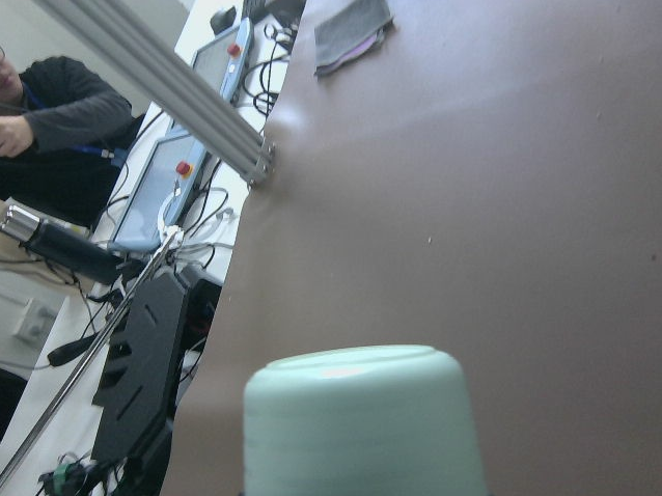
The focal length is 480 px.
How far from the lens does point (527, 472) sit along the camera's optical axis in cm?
34.2

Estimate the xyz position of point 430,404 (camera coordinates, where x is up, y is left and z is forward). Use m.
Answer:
(-0.033, -0.021, 0.101)

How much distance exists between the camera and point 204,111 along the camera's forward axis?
61.9cm

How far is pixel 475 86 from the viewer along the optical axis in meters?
0.551

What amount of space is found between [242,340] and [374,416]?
19.44 inches

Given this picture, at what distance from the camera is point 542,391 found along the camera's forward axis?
14.26 inches

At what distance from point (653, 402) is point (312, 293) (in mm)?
329

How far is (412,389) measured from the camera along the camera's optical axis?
101 millimetres

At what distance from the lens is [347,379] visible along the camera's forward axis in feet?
0.329

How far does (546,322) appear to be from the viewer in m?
0.385

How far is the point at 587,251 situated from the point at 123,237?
0.939m

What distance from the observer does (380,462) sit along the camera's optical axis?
0.095 metres

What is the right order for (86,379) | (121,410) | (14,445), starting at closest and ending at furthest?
(121,410), (86,379), (14,445)

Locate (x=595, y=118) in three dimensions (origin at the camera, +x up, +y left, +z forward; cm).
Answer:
(11.9, -24.4, 44.5)

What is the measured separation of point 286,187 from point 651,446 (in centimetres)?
49.3

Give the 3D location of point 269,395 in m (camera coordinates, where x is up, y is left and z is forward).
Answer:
(-0.032, 0.013, 0.105)

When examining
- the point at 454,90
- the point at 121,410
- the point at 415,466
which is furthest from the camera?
the point at 121,410

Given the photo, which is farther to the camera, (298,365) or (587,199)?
(587,199)

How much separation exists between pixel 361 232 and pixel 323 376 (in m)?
0.447

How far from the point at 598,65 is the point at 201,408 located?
21.57 inches

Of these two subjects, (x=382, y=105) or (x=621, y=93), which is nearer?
(x=621, y=93)

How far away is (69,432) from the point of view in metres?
0.813

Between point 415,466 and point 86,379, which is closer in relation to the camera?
point 415,466
